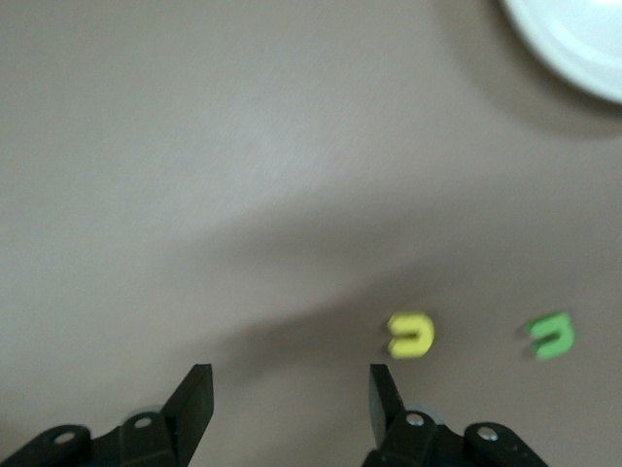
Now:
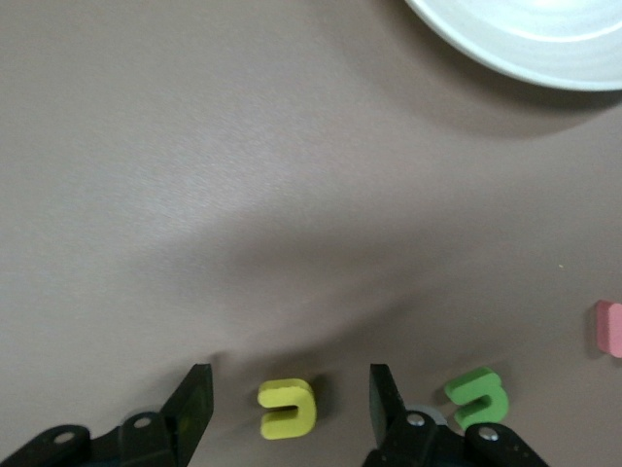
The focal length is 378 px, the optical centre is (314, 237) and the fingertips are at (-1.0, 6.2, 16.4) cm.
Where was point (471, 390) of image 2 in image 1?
[547, 327]
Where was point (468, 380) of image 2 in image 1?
[545, 319]
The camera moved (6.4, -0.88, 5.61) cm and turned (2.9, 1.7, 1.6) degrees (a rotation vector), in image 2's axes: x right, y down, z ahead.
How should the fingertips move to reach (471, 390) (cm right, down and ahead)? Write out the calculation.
In image 1: (547, 327)
Lens distortion: small
With the camera's turn undone = (547, 327) rotated by (-2.9, -1.7, -1.6) degrees = (537, 339)
Disparity in x = 537 − 471 = 66 px
Pixels from centre = 537 − 314 = 223 px
Depth = (focal length × move right − pixels from centre × move ahead) / disparity = (378 × 6.4 − 223 × 5.61) / 66 = (2419.2 − 1251.03) / 66 = 1168.17 / 66 = 17.7 cm
Right of the camera ≈ 7.5 cm
Down from the camera ≈ 7.2 cm
From the fingertips = (right, down, depth) − fingertips = (7.5, 7.2, 17.7) − (-1.0, 6.2, 16.4) = (8.5, 1.0, 1.3) cm
Between the fingers? no
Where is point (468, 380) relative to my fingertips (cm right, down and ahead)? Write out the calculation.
In image 1: (545, 319)
Lens distortion: small
With the camera's turn undone = (545, 319) rotated by (-2.9, -1.7, -1.6) degrees = (535, 331)
Disparity in x = 535 − 468 = 67 px
Pixels from centre = 535 − 314 = 221 px
Depth = (focal length × move right − pixels from centre × move ahead) / disparity = (378 × 6.4 − 221 × 5.61) / 67 = (2419.2 − 1239.81) / 67 = 1179.39 / 67 = 17.6 cm
Right of the camera = (x − centre x) × depth / focal length = (468 − 314) × 17.6 / 378 = 7.2 cm
Down from the camera = (y − centre y) × depth / focal length = (380 − 237) × 17.6 / 378 = 6.7 cm
From the fingertips = (right, down, depth) − fingertips = (7.2, 6.7, 17.6) − (-1.0, 6.2, 16.4) = (8.2, 0.5, 1.2) cm
Between the fingers? no
